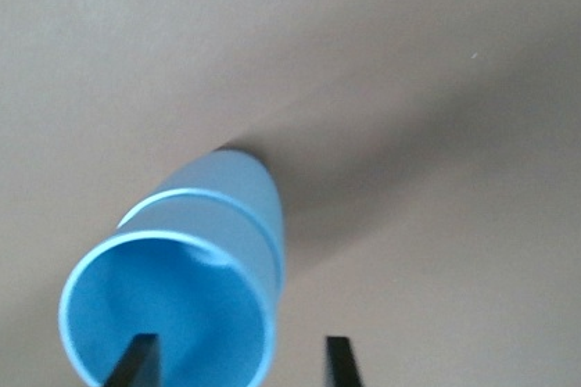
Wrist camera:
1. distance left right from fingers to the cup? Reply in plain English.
My estimate is 3.7 centimetres left.
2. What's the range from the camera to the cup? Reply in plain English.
28.7 centimetres or so.
